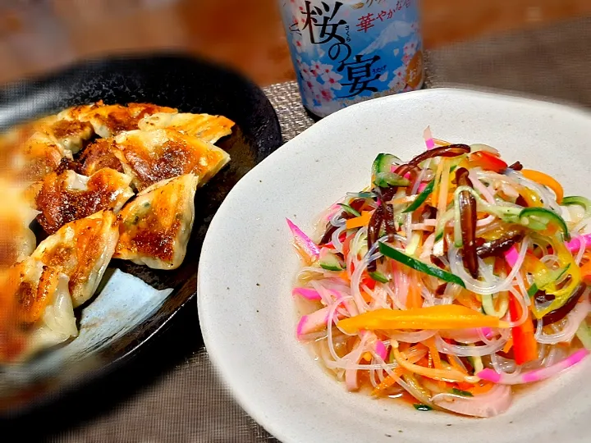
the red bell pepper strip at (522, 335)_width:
8 millimetres
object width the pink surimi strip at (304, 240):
6 millimetres
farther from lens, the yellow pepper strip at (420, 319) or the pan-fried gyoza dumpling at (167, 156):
the pan-fried gyoza dumpling
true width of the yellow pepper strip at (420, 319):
8 millimetres
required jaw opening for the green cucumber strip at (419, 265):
4 millimetres
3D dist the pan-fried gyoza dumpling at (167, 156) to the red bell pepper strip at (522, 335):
233 millimetres
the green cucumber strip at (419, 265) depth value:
309 millimetres
